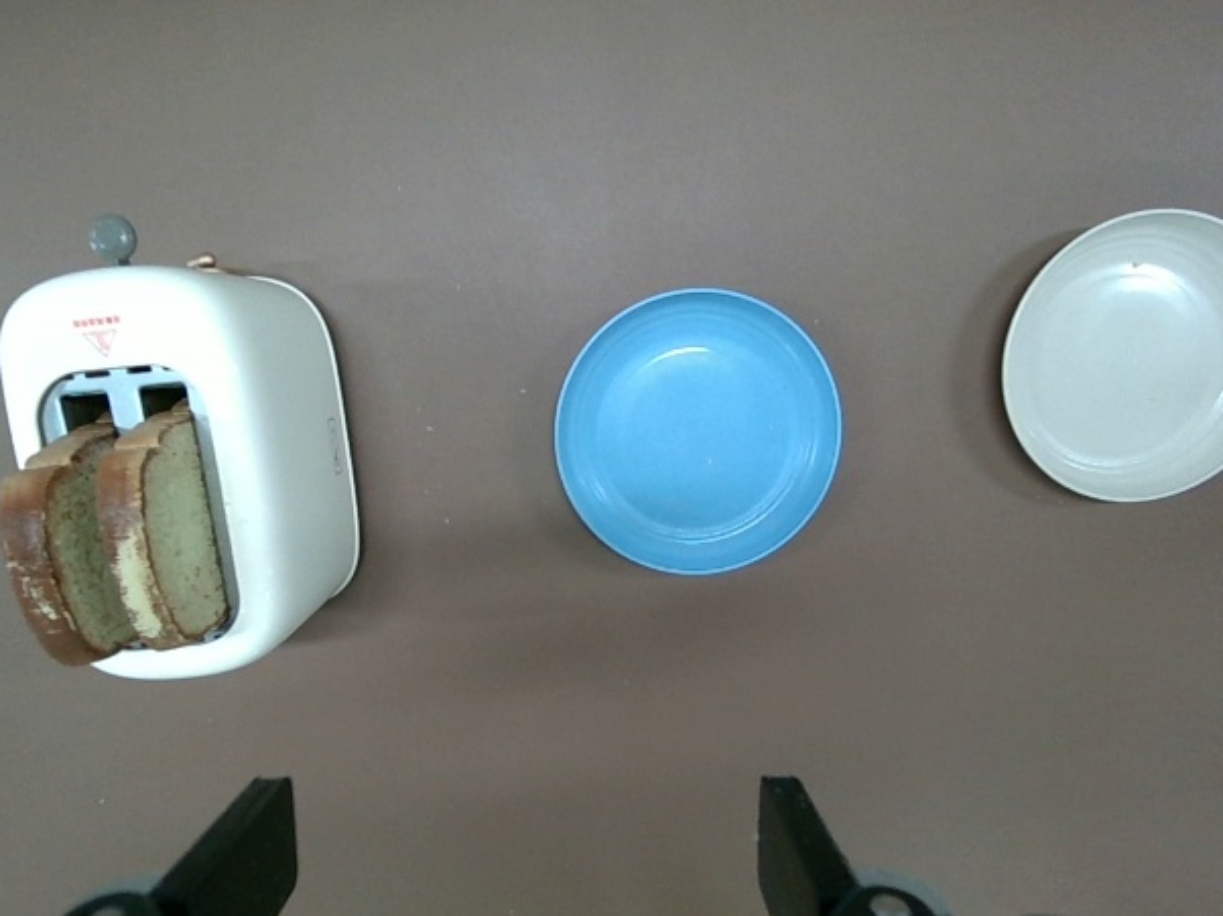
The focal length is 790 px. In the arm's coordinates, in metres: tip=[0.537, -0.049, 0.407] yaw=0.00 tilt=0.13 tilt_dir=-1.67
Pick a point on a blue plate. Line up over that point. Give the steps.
Blue plate: at (697, 417)
Going straight down, the gripper lands at: (571, 462)
Gap right in the picture ≈ 0.091 m
Gap up in the picture ≈ 0.028 m
Picture right, in the arm's axes = (cos(yaw), sin(yaw)) = (cos(0.00), sin(0.00)) = (1.000, 0.000)
Picture up, in the arm's axes = (-sin(yaw), cos(yaw)) = (0.000, 1.000)
Move = gap right × picture right + gap up × picture up = 0.091 × (1.000, 0.000) + 0.028 × (0.000, 1.000) = (0.091, 0.028) m
New position = tip + move = (0.537, -0.049) + (0.091, 0.028) = (0.628, -0.021) m
Distance to move = √(0.091² + 0.028²) = 0.095 m
Already lined up (within 0.02 m)? 0.095 ≥ 0.02, so no
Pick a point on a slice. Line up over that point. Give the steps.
Slice: at (55, 557)
Going straight down, the gripper lands at: (571, 462)
Gap right in the picture ≈ -0.227 m
Gap up in the picture ≈ -0.001 m
Picture right, in the arm's axes = (cos(yaw), sin(yaw)) = (cos(0.00), sin(0.00)) = (1.000, 0.000)
Picture up, in the arm's axes = (-sin(yaw), cos(yaw)) = (0.000, 1.000)
Move = gap right × picture right + gap up × picture up = -0.227 × (1.000, 0.000) + (-0.001) × (0.000, 1.000) = (-0.227, -0.001) m
New position = tip + move = (0.537, -0.049) + (-0.227, -0.001) = (0.310, -0.050) m
Distance to move = √((-0.227)² + (-0.001)²) = 0.227 m
Already lined up (within 0.02 m)? 0.227 ≥ 0.02, so no
